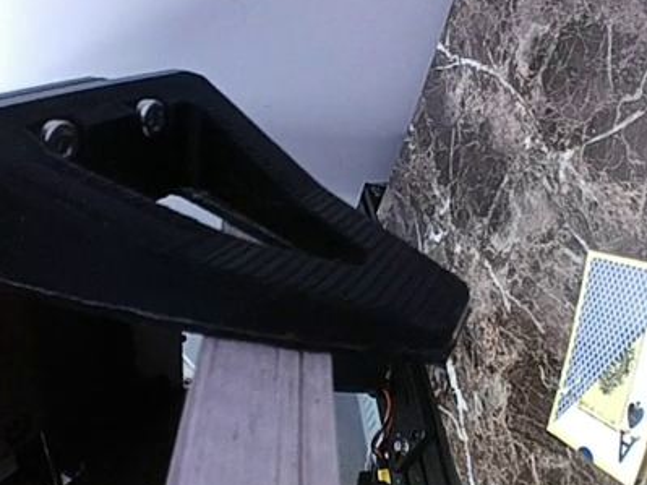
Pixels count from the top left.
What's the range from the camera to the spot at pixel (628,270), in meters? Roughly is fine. Its depth is about 0.21 m.
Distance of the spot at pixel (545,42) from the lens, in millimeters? I'd estimate 316 mm.
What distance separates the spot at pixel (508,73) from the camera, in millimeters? Close to 358 mm.
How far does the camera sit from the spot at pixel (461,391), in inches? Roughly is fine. It's 15 in away.
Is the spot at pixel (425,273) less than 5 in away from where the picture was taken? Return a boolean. true
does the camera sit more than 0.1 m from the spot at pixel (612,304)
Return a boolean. true
